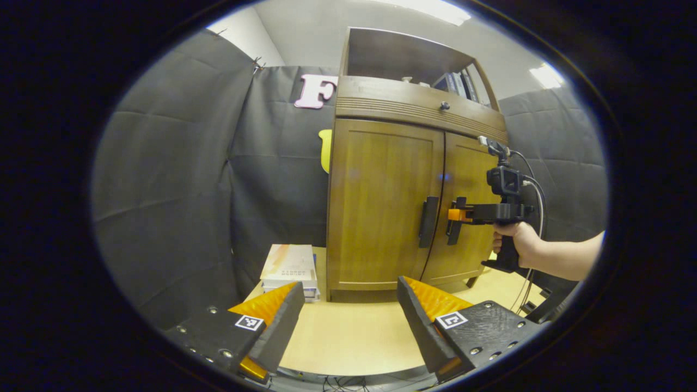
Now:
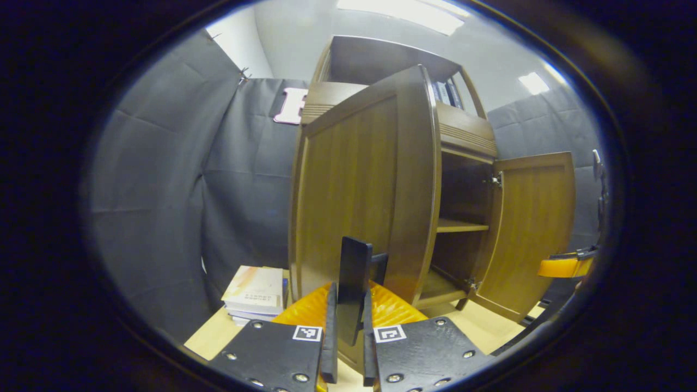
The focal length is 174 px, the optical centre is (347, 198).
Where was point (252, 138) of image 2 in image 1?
[276, 123]
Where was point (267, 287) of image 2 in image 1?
[300, 263]
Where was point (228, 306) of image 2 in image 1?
[266, 284]
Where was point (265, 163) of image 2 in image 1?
[290, 146]
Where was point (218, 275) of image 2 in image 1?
[248, 257]
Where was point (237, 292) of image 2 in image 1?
[273, 270]
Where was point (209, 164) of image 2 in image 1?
[235, 150]
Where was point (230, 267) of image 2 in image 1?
[261, 246]
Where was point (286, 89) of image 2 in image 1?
[304, 76]
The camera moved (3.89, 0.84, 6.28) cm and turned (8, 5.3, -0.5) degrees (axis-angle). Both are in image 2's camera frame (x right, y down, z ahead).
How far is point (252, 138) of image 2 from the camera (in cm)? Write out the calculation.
Match in image 1: (276, 123)
Lens distortion: too large to triangulate
Depth ≈ 81.0 cm
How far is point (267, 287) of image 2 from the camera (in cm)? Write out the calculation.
Match in image 1: (300, 263)
Lens distortion: too large to triangulate
Depth ≈ 44.8 cm
